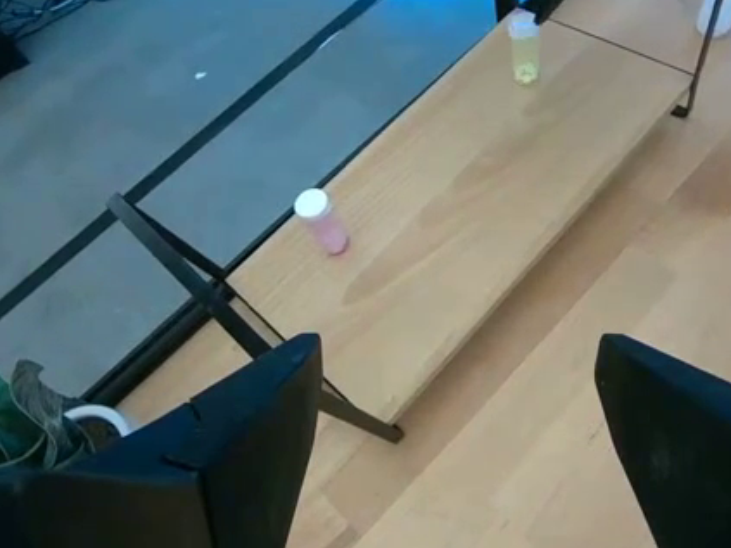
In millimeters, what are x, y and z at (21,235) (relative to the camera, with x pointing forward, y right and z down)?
(2028, -1195, -133)

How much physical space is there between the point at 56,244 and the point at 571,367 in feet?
6.397

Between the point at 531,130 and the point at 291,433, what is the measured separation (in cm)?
45.7

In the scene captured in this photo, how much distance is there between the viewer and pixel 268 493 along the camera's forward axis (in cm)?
8.1

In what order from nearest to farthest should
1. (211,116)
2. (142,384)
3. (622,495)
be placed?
(622,495) < (142,384) < (211,116)

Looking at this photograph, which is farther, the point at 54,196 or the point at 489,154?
the point at 54,196

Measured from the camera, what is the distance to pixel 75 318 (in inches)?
69.46

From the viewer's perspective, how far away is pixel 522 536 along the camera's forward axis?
38.1 cm

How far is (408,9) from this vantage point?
6.805ft

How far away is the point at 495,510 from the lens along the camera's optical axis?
0.394m

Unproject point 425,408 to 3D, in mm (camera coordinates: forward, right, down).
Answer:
(443, 49, 107)

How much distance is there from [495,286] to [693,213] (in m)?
0.193

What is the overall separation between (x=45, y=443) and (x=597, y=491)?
0.358 meters

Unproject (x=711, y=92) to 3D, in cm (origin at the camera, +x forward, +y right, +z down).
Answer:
(51.0, 33.3, -17.5)

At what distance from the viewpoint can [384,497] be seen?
420mm

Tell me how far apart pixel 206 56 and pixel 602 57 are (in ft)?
6.761

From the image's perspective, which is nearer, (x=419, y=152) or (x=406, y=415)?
(x=406, y=415)

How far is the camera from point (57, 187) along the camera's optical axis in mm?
2107

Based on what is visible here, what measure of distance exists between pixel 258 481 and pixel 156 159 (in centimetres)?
213.2

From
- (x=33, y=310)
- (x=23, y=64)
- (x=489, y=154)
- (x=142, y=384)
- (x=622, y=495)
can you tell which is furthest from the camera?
(x=23, y=64)

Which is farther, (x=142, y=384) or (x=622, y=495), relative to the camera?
(x=142, y=384)

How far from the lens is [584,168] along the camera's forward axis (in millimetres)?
455

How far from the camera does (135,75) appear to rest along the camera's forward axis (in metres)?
2.328
